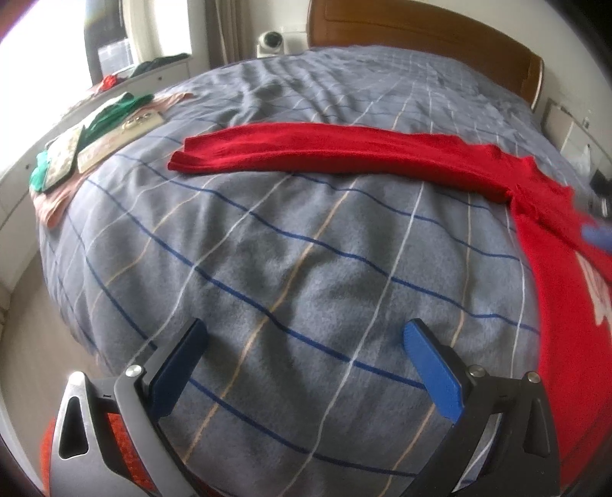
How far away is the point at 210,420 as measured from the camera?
7.8 centimetres

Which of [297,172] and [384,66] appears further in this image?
[384,66]

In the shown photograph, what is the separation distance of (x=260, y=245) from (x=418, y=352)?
9.7 cm

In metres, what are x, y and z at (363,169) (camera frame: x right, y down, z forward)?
(0.045, -0.063, 0.166)

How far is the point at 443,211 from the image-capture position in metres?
0.15

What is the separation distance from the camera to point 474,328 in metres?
0.10

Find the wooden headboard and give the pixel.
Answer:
[420, 34]

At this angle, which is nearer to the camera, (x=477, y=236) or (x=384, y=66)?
(x=477, y=236)

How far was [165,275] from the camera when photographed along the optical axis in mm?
115

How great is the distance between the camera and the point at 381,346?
98mm

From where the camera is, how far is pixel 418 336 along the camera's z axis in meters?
0.09

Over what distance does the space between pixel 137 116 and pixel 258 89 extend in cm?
21.2

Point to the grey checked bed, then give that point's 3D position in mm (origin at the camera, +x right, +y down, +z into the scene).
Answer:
(290,244), at (-7, -5, 131)

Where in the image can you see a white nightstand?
[574,129]

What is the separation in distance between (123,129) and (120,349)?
0.36m

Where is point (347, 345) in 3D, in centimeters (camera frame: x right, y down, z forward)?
(2.0, 4.1, 10.0)

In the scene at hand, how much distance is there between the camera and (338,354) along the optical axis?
97mm

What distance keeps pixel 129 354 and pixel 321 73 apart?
652 mm

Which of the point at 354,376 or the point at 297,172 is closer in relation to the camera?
the point at 354,376

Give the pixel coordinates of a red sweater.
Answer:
[565,290]

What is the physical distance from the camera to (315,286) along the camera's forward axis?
0.12 metres
